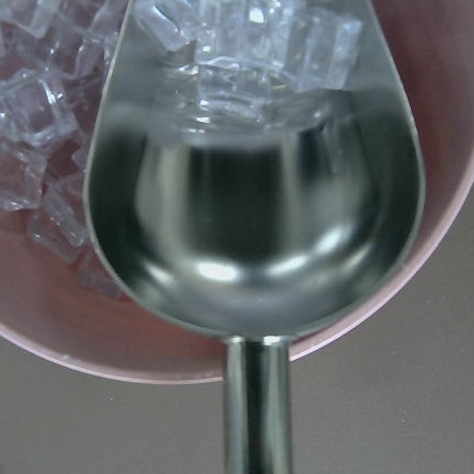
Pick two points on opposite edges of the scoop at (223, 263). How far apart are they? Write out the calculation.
Physical size ≈ 9.0 cm
Opposite edges: (110, 272), (406, 251)
Size in pixels = sqrt((406 - 110)^2 + (272 - 251)^2) = 297 px
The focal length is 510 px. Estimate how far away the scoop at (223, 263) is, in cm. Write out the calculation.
Distance = focal length * physical size / size in pixels = 510 * 9.0 / 297 = 15.5 cm
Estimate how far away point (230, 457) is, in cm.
11.7
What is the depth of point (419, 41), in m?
0.186
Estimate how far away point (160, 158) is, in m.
0.171
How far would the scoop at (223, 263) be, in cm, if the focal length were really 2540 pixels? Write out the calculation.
Distance = focal length * physical size / size in pixels = 2540 * 9.0 / 297 = 77.0 cm
